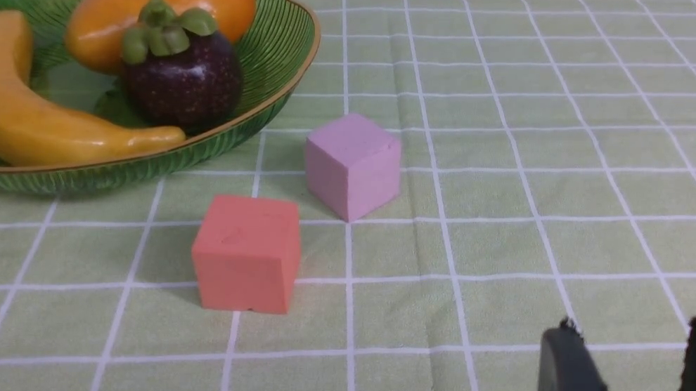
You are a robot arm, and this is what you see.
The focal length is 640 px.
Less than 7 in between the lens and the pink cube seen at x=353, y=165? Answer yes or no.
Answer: no
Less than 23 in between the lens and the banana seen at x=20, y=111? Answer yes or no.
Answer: yes
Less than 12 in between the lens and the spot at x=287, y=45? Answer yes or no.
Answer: no
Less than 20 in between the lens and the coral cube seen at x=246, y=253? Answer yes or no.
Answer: yes
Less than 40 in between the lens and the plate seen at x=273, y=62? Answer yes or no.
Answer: yes
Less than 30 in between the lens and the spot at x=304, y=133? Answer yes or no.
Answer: yes
